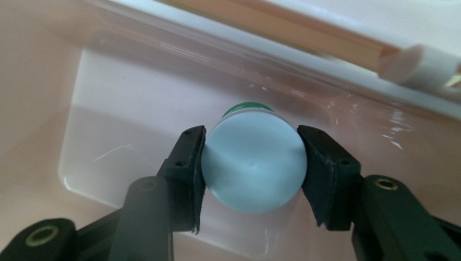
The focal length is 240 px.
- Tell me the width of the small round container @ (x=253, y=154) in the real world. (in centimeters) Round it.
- 4 cm
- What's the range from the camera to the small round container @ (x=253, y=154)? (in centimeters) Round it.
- 9 cm
